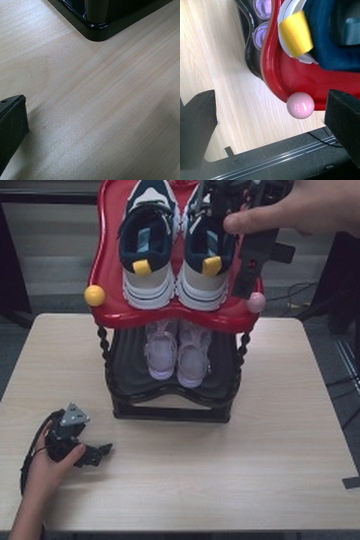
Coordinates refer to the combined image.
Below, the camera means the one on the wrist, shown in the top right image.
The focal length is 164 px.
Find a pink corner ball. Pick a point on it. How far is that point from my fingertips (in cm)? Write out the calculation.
Where the fingertips would meet: at (269, 99), depth ≈ 11.2 cm
Pink corner ball: at (300, 105), depth ≈ 17.8 cm
Ahead = object depth − fingertip depth = 17.8 − 11.2 = 6.6 cm
Right of the fingertips ≈ 3.9 cm
Down from the fingertips ≈ 1.1 cm
Distance = √(ahead² + right² + down²) = √(6.6² + 3.9² + 1.1²) = 7.7 cm
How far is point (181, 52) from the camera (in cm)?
46.8
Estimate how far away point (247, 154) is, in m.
1.27
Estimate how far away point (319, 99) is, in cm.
20.4
